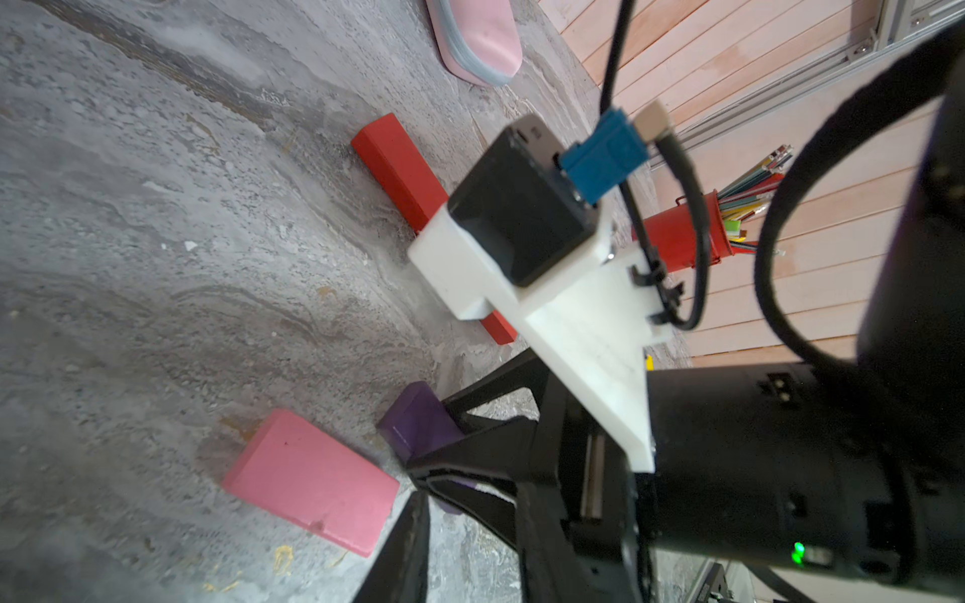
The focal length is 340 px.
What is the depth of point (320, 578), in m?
0.13
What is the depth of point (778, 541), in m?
0.09
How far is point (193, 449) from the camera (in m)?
0.11
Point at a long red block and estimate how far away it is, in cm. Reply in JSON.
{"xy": [296, 474], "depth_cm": 12.1}
